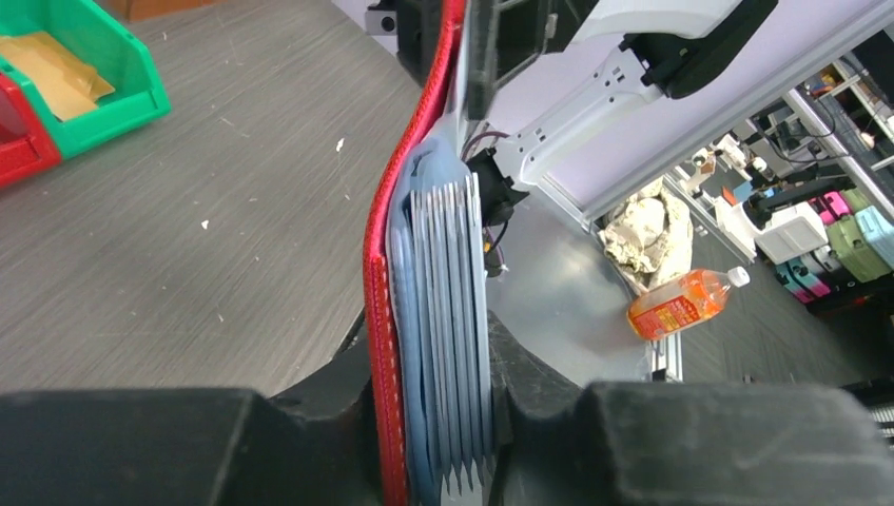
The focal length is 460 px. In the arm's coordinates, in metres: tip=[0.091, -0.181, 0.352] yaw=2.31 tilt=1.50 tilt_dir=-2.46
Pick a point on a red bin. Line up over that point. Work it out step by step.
Red bin: at (28, 153)
Spot straight below the gripper: (219, 469)
Error right in the image ≈ -0.217 m
Error up in the image ≈ 0.218 m
Image right, in the arm's axes = (cos(yaw), sin(yaw)) = (cos(2.31), sin(2.31)) = (-0.674, 0.739)
Image up, in the arm's axes = (-sin(yaw), cos(yaw)) = (-0.739, -0.674)
Move = error right · image right + error up · image up = -0.217 · (-0.674, 0.739) + 0.218 · (-0.739, -0.674) = (-0.015, -0.307) m
Goal = tip + move = (0.091, -0.181) + (-0.015, -0.307) = (0.076, -0.488) m
Distance to move = √((-0.015)² + (-0.307)²) = 0.307 m
Lined up before the move (within 0.02 m)? 0.307 ≥ 0.02, so no
